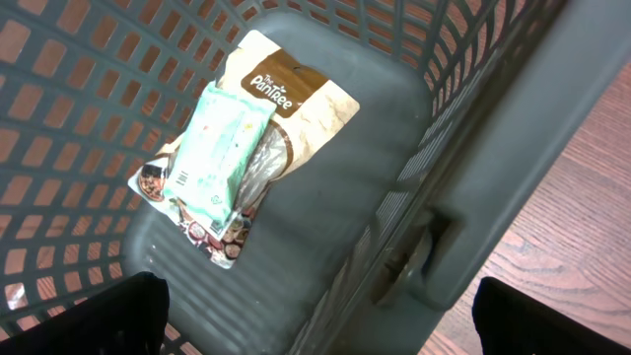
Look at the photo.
Input: Determine the lateral and vertical displacement of the end effector required to align it with the brown label at column 281, row 82 in the gripper frame. Tell me briefly.
Output: Correction is 0.035 m to the left and 0.017 m up.
Input: How far should the end effector advance along its axis to be level with the brown label at column 281, row 82? Tell me briefly.
Output: That'd be 0.261 m.
Input: Figure out whether the pale teal packet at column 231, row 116 lies left or right of the hand. Tell me briefly.
Output: I'm going with left.
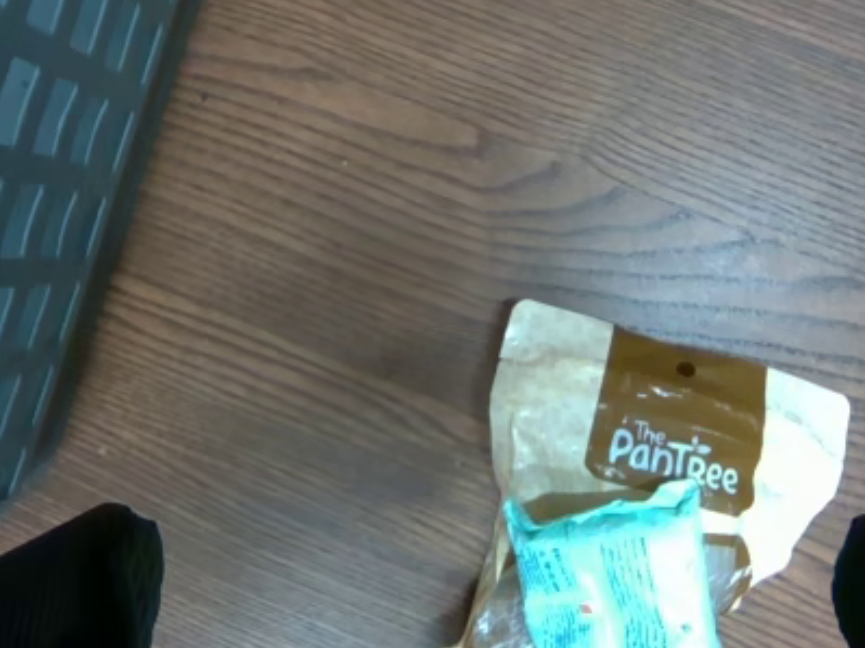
Input: How far should the end effector advance along its axis to be level with the brown snack bag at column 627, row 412? Tell me briefly.
Output: That'd be 0.166 m.
Input: Figure out whether the brown snack bag lies left or right of the hand. Tell me briefly.
Output: I'm going with right.
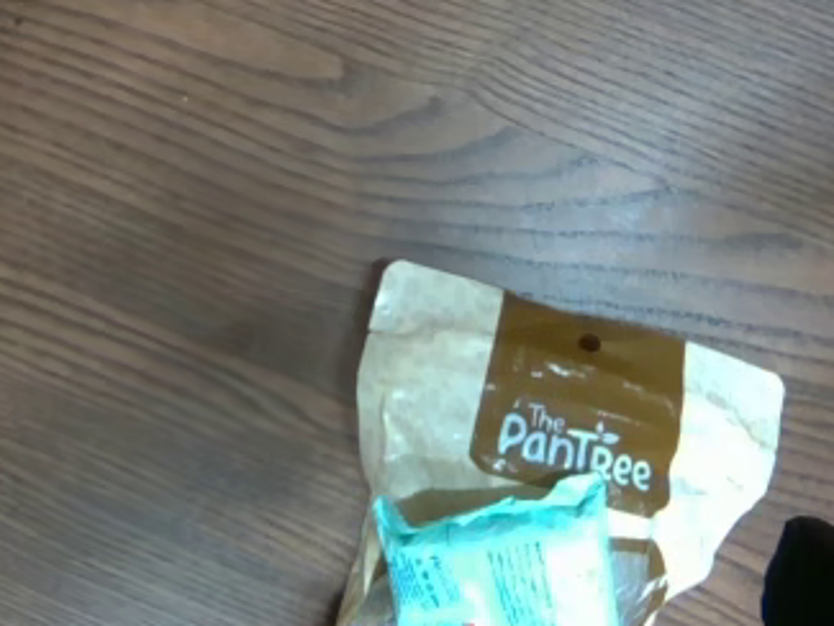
Input: How far should the end effector advance along its axis to be level with the brown snack bag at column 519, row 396? Tell me briefly.
Output: That'd be 0.165 m.
Input: Figure out whether the brown snack bag lies left or right of the hand. Tell me briefly.
Output: I'm going with right.
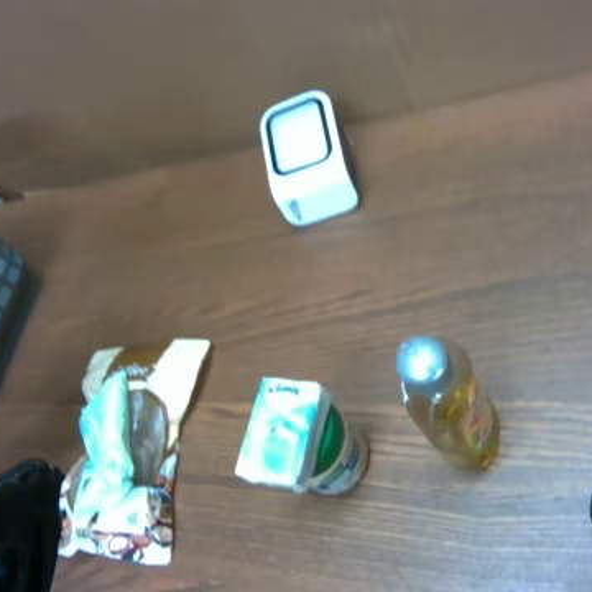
Input: How far should the end effector advance along its axis to be level with the yellow bottle? Tell me briefly.
Output: That'd be 0.201 m.
Input: Figure out whether the yellow bottle lies left or right of the hand. Tell me briefly.
Output: I'm going with right.
